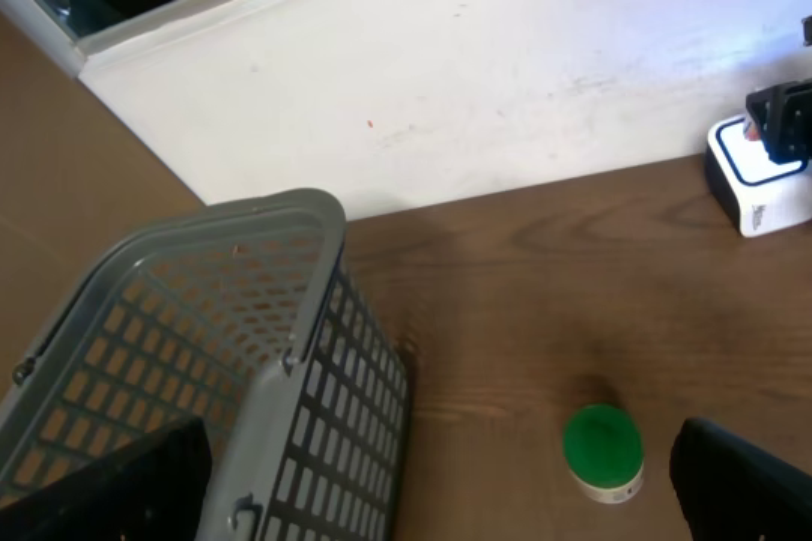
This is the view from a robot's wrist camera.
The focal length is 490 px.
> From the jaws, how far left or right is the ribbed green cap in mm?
Right: 140 mm.
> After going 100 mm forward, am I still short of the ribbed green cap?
Yes.
